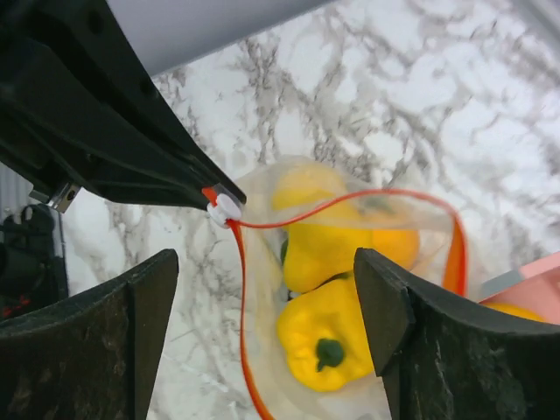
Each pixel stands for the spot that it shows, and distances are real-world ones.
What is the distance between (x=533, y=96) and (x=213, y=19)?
0.460 meters

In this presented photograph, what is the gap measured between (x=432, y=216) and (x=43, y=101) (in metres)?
0.384

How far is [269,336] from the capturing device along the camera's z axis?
38.6 cm

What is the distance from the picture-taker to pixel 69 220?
0.487m

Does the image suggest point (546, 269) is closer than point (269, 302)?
Yes

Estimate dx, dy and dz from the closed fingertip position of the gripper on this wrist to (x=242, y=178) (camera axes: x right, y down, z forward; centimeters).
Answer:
(-4.5, -6.1, 30.8)

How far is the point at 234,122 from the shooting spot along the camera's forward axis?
0.491m

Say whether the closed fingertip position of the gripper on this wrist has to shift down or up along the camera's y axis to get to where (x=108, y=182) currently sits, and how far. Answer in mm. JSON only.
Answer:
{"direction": "up", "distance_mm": 33}

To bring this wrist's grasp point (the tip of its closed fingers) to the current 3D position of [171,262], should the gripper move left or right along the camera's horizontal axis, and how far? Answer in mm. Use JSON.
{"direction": "left", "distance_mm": 38}

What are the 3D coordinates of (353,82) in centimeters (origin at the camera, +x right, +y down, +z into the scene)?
(10.0, -17.9, 47.7)

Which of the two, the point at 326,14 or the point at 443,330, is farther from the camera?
the point at 326,14

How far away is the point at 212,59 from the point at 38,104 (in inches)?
18.51

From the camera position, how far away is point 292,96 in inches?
19.18

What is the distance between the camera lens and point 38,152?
0.140 meters

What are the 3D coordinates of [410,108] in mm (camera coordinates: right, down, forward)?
(169, -136, 449)

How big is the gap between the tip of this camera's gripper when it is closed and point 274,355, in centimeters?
27.1

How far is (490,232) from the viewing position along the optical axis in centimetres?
38.2

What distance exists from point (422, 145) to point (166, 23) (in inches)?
16.16

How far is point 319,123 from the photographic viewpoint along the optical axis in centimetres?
46.5

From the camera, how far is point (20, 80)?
0.106m

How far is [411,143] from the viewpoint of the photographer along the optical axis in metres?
0.433

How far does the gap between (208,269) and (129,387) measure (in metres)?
0.331

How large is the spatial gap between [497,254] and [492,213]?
0.048m

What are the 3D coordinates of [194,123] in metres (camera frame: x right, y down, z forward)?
(-0.127, -0.128, 0.502)

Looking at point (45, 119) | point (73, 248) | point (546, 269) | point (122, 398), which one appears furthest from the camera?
point (73, 248)

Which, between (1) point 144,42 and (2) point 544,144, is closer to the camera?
(2) point 544,144

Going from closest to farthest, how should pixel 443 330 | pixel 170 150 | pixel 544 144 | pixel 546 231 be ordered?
pixel 443 330 < pixel 170 150 < pixel 546 231 < pixel 544 144
